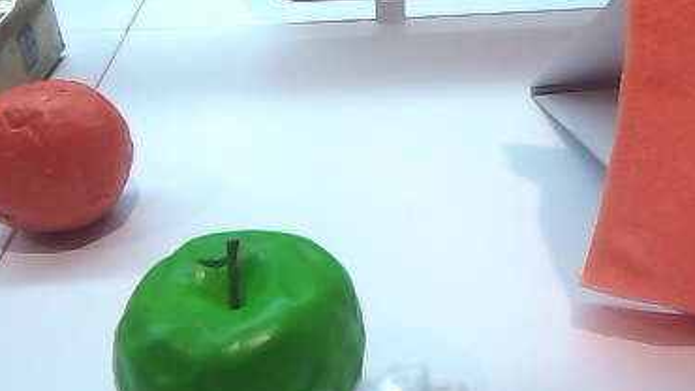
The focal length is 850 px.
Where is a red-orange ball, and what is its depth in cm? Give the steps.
Position in the image: (49, 149)
Opposite edges: (47, 81), (47, 230)
Span in pixels = 230 - 81 = 149 px
Physical span ≈ 6.8 cm
Depth = focal length · physical span / span in pixels = 850 · 6.8 / 149 = 38.8 cm
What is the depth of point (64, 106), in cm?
38.2
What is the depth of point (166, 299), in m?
0.261
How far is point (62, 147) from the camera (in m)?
0.377
